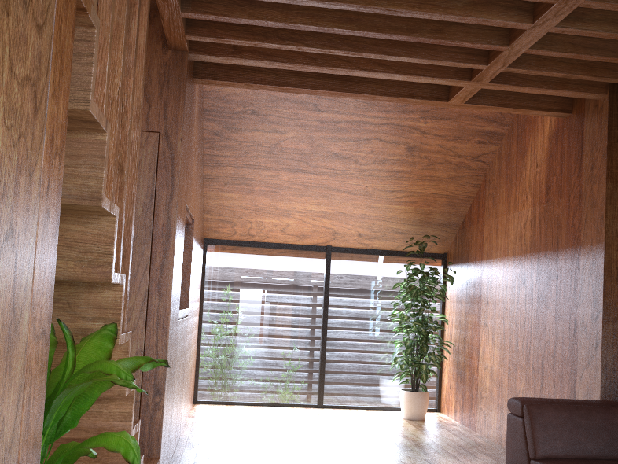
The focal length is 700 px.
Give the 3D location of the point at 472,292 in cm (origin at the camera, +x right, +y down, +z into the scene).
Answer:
(143, 53, 606)

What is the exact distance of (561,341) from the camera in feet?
14.2

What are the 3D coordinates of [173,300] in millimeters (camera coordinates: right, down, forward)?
(-723, 364, 3731)

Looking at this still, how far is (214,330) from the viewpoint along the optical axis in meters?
6.60

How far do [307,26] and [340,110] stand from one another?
2.05 metres

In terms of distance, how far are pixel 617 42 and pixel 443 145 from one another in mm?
2255

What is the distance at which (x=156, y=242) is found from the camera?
363cm

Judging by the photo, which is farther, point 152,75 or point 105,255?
point 152,75

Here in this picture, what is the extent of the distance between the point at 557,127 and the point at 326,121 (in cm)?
173

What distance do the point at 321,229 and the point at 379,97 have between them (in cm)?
238

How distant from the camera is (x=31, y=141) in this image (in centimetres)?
109

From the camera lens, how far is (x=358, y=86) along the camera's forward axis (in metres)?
4.30

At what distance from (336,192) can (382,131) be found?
818 millimetres

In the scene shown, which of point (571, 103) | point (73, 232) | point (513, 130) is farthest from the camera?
point (513, 130)

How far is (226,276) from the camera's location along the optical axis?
21.9ft

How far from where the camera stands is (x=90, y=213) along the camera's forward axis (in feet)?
6.01

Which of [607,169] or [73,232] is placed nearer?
[73,232]

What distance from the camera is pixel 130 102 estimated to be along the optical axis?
2219mm

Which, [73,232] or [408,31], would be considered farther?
[408,31]

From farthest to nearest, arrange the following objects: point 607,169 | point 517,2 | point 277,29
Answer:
1. point 607,169
2. point 277,29
3. point 517,2

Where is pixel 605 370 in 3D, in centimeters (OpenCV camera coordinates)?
(166, 77, 384)

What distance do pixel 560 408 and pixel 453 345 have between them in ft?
9.90

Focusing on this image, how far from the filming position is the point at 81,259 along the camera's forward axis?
6.07 feet
